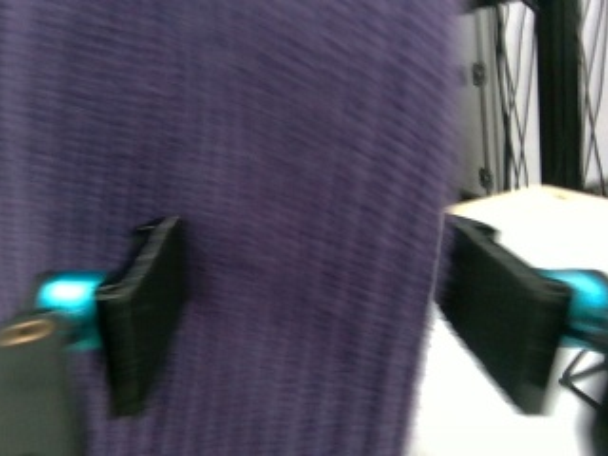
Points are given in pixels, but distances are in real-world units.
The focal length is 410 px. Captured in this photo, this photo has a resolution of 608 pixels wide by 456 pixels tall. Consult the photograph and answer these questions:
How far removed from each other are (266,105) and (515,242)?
0.480 metres

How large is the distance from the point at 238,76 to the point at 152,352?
64mm

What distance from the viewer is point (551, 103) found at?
1.268 meters

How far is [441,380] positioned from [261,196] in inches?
10.44

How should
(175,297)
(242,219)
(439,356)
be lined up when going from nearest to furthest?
1. (175,297)
2. (242,219)
3. (439,356)

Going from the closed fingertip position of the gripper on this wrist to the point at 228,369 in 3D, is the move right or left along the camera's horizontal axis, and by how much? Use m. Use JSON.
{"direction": "left", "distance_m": 0.020}

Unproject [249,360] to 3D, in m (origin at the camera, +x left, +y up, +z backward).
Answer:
(0.016, -0.038, -0.116)

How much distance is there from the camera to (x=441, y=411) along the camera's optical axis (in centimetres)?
28.5

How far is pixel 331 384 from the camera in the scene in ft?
0.379

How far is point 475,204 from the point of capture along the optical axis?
0.672 metres

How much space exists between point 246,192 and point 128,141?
3.4 cm

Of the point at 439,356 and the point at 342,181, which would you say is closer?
the point at 342,181

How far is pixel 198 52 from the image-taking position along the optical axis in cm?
9.7

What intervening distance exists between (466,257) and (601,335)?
0.027 metres

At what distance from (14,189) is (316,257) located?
8.7 cm

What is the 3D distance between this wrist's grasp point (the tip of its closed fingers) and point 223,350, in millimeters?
36

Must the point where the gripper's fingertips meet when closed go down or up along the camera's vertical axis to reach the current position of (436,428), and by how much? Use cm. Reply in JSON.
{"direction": "down", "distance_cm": 12.2}

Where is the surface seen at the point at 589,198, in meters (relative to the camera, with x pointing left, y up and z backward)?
(-0.400, 0.042, -0.616)

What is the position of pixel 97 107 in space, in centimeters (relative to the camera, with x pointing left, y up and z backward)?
(5.3, 3.1, -10.1)

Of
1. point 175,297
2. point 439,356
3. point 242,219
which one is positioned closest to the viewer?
point 175,297

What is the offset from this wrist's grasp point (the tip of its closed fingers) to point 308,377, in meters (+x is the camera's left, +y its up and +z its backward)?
(-0.003, -0.035, -0.003)

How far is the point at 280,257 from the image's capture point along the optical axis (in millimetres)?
106

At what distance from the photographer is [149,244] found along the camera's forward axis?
0.080m

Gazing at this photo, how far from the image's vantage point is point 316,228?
10.3 cm

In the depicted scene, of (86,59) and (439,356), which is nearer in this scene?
(86,59)

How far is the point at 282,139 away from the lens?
98mm
